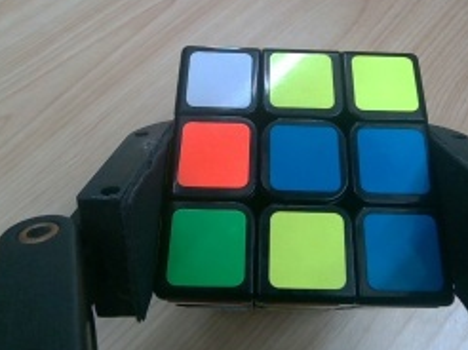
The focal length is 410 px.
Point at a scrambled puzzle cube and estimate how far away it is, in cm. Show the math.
Pixel: (303, 172)
Edges: (170, 176), (429, 176)
Size in pixels = 429 - 170 = 259 px
Physical size ~ 5.7 cm
Distance = focal length * physical size / size in pixels = 410 * 5.7 / 259 = 9.0 cm
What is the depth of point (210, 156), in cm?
9.2
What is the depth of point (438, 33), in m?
0.197
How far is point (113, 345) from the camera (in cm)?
13.3
